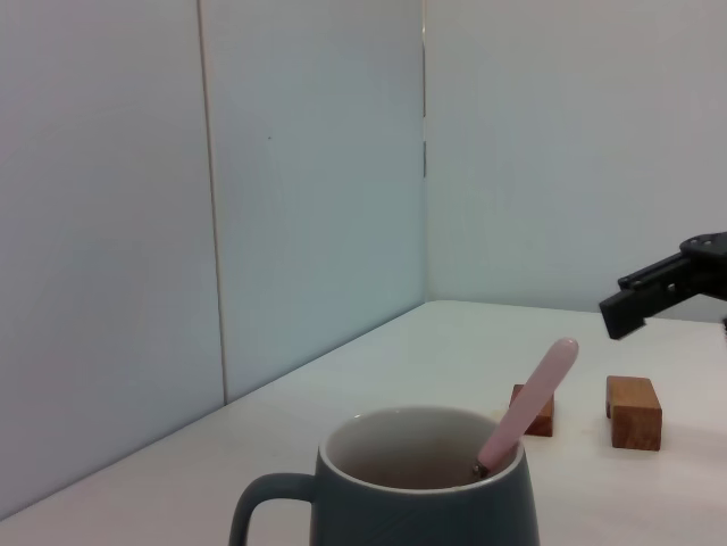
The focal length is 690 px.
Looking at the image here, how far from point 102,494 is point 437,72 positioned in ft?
2.00

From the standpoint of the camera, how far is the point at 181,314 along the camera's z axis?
19.80 inches

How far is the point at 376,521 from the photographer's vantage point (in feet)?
0.78

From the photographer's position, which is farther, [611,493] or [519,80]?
[519,80]

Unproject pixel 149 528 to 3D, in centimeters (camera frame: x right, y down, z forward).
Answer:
(-11.3, 13.8, 38.2)

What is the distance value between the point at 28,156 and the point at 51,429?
0.16 m

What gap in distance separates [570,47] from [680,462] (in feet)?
1.63

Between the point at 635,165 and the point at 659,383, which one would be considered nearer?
the point at 659,383

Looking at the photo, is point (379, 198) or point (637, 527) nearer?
point (637, 527)

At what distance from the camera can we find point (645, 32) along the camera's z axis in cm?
72.6

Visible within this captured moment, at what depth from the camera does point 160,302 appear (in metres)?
0.48

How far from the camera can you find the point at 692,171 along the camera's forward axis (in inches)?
28.78

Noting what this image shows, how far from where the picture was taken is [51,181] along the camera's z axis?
0.41m

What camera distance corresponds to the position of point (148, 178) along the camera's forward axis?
0.47 metres

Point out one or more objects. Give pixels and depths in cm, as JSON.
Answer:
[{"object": "cup", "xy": [424, 503], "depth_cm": 23.1}]

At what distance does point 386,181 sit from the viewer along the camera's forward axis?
0.77 meters

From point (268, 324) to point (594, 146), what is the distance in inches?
16.62

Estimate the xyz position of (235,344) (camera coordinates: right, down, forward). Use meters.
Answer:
(-0.097, 0.055, 0.559)
